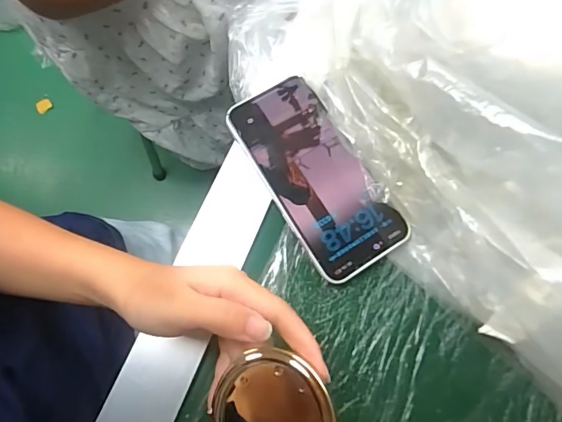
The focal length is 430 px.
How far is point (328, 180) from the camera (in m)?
0.33
